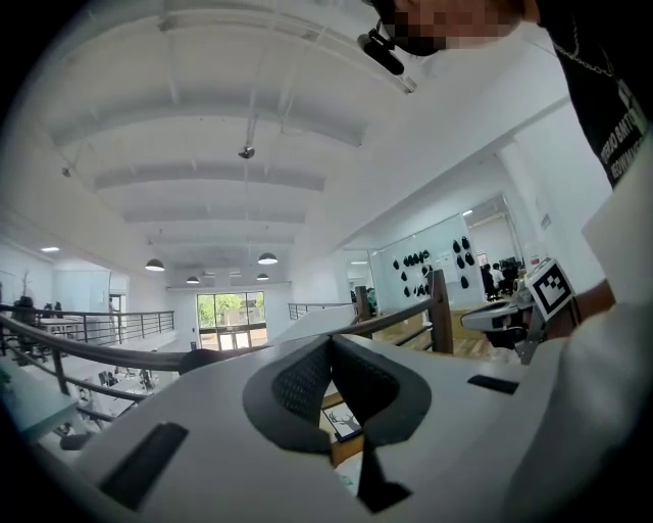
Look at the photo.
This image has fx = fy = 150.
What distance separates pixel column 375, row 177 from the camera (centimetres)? about 198.5 cm
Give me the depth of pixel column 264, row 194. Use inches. about 133.8 in
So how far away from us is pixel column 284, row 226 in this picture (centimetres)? about 486.8 cm
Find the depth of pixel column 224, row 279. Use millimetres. about 5370 mm
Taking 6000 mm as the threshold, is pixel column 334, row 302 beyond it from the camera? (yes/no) no
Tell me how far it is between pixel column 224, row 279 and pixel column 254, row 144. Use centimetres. about 507.5 cm
